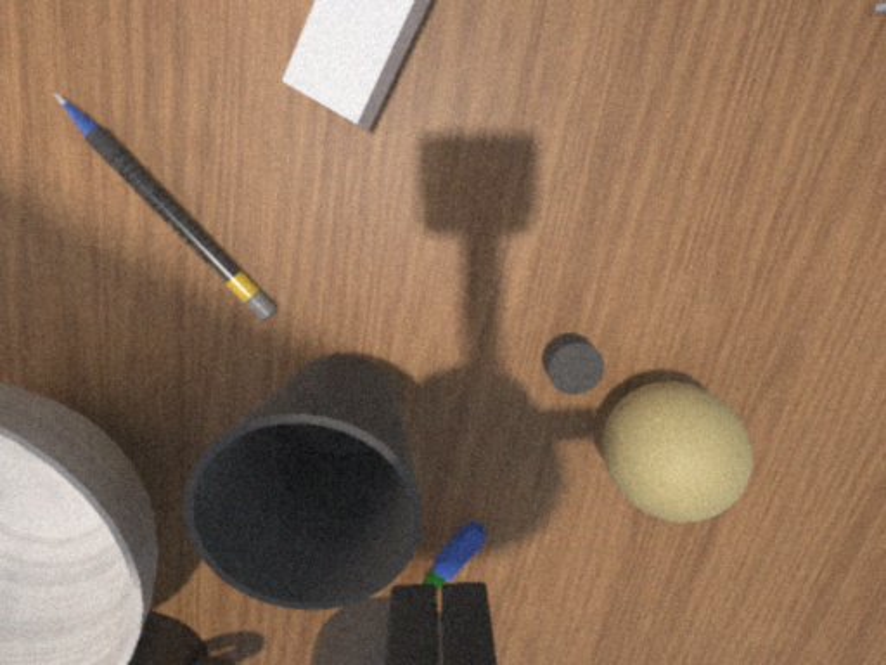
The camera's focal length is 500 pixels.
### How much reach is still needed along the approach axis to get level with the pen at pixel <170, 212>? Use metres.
0.126m.

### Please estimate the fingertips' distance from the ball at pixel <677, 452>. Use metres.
0.121m.

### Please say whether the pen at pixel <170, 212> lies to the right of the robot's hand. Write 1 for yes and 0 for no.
0

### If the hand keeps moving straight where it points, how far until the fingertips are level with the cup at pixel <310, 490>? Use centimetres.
10.0cm.

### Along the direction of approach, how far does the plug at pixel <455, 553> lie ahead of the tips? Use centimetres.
11.6cm.

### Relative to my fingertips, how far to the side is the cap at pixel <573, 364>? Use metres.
Right: 0.060m.

